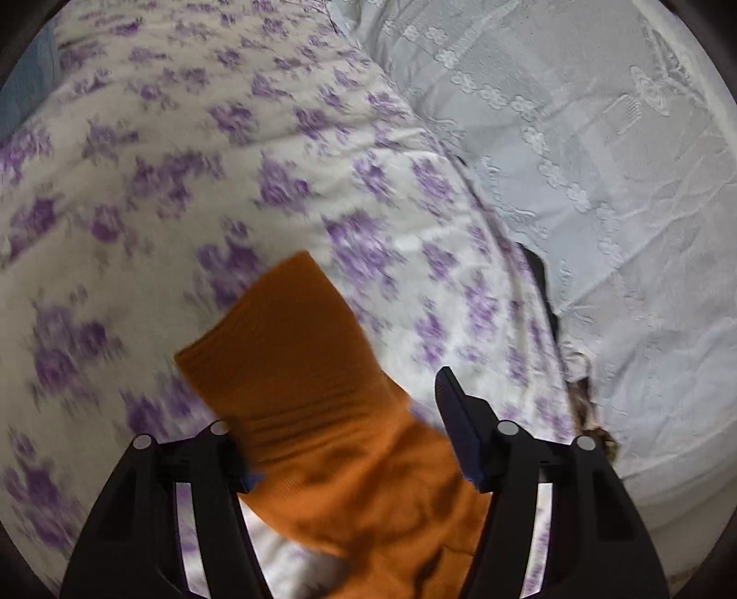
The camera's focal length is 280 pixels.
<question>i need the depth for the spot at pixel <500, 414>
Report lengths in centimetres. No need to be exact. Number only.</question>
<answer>28</answer>
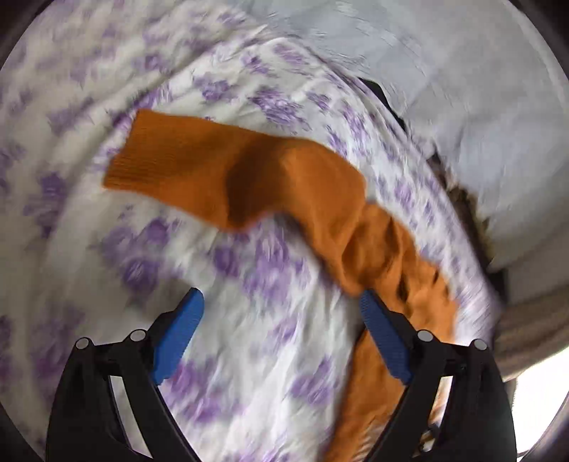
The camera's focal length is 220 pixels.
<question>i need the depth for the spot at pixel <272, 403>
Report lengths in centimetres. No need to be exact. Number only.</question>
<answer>12</answer>
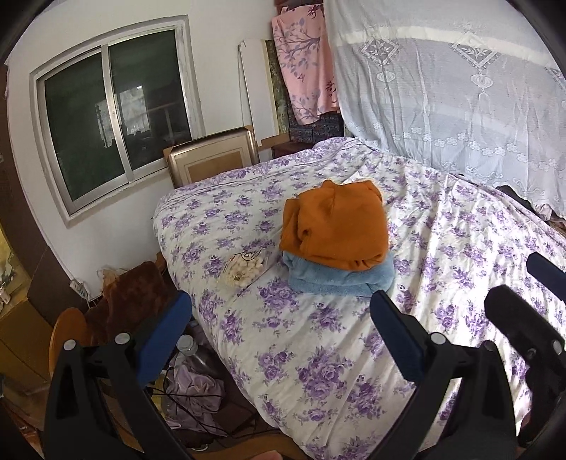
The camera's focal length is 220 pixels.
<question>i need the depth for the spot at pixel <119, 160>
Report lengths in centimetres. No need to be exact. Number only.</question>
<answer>112</answer>
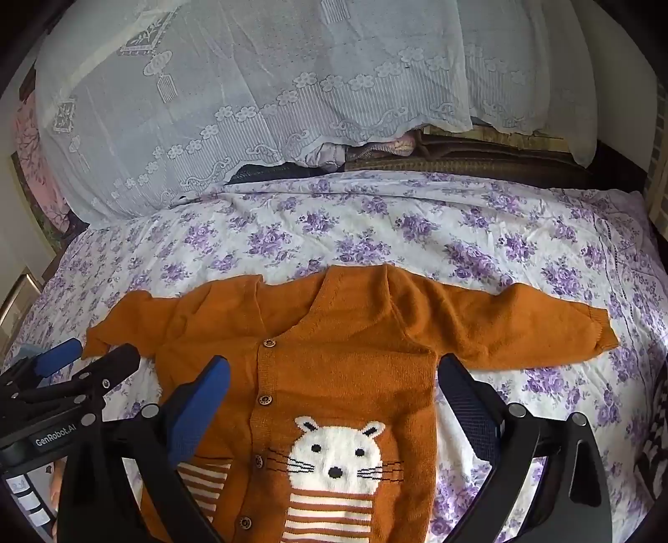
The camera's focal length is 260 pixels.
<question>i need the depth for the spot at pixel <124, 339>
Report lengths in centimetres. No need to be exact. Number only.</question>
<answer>27</answer>
